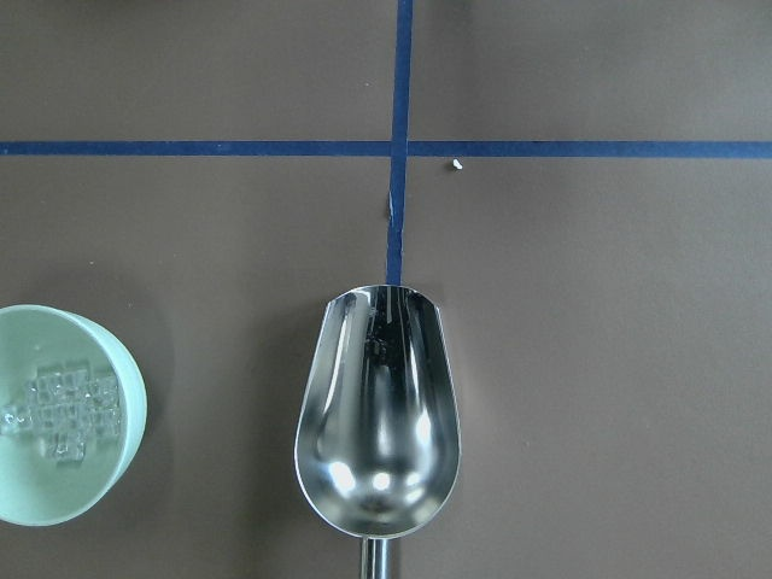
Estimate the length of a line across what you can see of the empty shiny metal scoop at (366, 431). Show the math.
Physical size ≈ 9.6 cm
Opposite edges: (297, 431), (457, 431)
Size in the image = 457 - 297 = 160 px
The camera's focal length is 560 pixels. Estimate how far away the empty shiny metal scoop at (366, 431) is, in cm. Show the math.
Distance from the camera = focal length · physical size / size in the image = 560 · 9.6 / 160 = 33.6 cm
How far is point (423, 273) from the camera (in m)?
0.361
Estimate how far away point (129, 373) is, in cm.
35.5
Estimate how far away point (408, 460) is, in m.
0.329
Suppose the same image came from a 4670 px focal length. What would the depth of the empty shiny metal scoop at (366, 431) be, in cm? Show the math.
Distance from the camera = focal length · physical size / size in the image = 4670 · 9.6 / 160 = 280.2 cm
